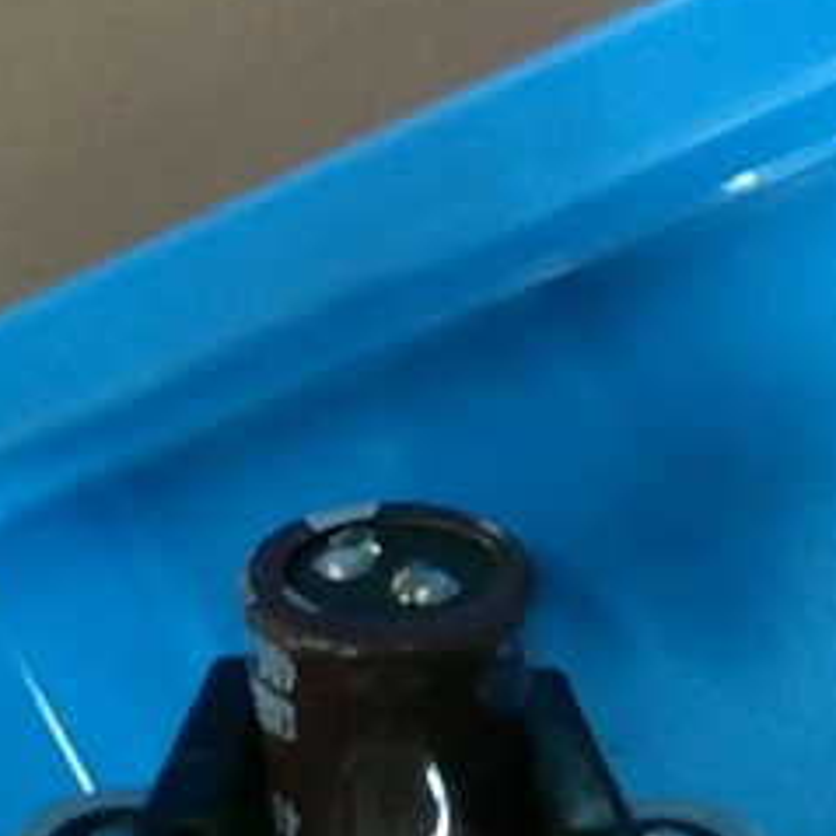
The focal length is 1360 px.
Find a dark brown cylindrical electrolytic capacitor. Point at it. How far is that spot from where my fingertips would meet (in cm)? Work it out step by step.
Where the fingertips would meet: at (394, 786), depth ≈ 16.4 cm
Dark brown cylindrical electrolytic capacitor: at (386, 606), depth ≈ 13.1 cm
Ahead = object depth - fingertip depth = 13.1 - 16.4 = -3.3 cm
Right of the fingertips ≈ 0.1 cm
Down from the fingertips ≈ -3.0 cm
Straight-line distance = √(ahead² + right² + down²) = √((-3.3)² + 0.1² + (-3.0)²) = 4.5 cm
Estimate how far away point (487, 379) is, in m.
0.16
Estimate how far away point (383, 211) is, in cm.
12.9
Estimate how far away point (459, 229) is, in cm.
12.8
